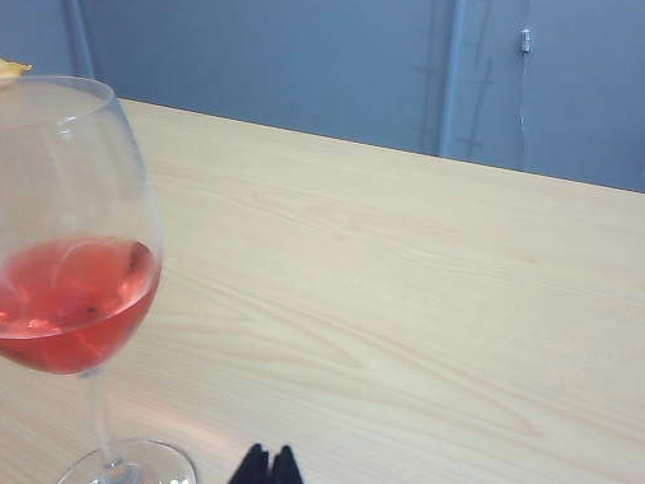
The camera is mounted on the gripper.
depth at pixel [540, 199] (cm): 58.3
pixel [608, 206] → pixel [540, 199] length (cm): 6.3
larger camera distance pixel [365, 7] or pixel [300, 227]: pixel [365, 7]
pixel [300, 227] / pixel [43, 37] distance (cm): 231.6
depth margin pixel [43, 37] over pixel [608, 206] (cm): 182.6
